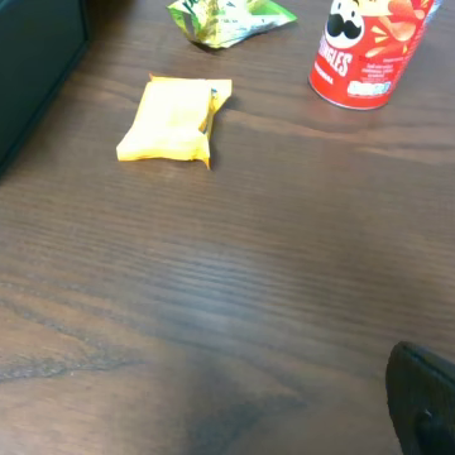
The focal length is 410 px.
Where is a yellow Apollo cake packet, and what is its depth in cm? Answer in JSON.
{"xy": [181, 101], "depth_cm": 27.9}
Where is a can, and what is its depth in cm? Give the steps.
Pixel: (376, 29)
Opposite edges: (325, 32), (410, 59)
Span in the image = sqrt((410 - 325)^2 + (59 - 32)^2) = 89 px
Physical span: about 6.2 cm
Distance from the camera = focal length * physical span / span in the image = 410 * 6.2 / 89 = 28.6 cm
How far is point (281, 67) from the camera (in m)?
0.348
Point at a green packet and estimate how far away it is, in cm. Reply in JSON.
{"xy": [218, 23], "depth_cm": 34.3}
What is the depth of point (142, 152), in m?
0.274
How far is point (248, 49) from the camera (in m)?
0.362
